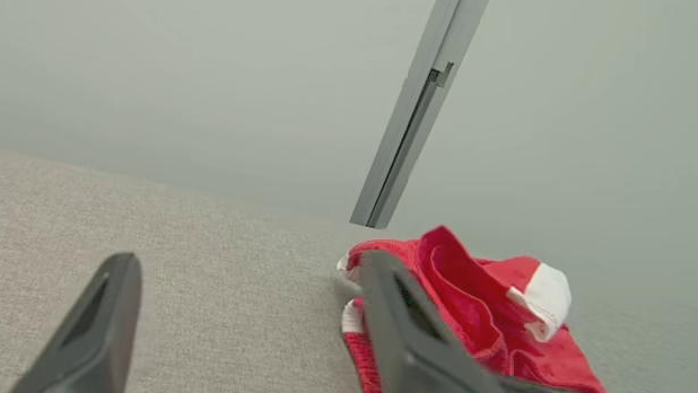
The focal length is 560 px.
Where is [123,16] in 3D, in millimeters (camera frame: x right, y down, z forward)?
(-274, -220, 645)

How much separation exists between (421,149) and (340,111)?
5.66 inches

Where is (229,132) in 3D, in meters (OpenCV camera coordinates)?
(-0.163, -0.086, 0.746)

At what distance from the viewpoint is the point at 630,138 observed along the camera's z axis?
0.896 meters

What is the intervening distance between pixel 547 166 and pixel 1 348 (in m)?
0.810

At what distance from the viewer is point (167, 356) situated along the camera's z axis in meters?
0.273

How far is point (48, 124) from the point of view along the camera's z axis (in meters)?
0.681

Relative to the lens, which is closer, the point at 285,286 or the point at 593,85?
the point at 285,286

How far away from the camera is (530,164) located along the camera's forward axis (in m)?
0.891

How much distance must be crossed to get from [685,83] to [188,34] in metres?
0.705

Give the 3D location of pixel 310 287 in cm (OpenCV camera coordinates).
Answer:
(-2.7, 6.2, 38.0)

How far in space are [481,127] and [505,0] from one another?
177 mm

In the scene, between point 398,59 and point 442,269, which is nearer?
point 442,269

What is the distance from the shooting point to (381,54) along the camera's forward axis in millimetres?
751

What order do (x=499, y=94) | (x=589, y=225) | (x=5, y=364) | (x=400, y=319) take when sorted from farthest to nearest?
1. (x=589, y=225)
2. (x=499, y=94)
3. (x=5, y=364)
4. (x=400, y=319)

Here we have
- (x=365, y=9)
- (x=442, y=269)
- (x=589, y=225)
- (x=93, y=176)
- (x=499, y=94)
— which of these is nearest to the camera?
(x=442, y=269)

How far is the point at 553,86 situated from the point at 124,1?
1.946 feet

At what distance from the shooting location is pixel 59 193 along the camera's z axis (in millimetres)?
389

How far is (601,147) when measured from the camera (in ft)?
2.941

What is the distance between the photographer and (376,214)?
87.2cm

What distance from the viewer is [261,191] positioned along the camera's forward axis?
0.798 metres

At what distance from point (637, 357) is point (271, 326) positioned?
0.301 m

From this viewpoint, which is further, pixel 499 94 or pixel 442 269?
pixel 499 94
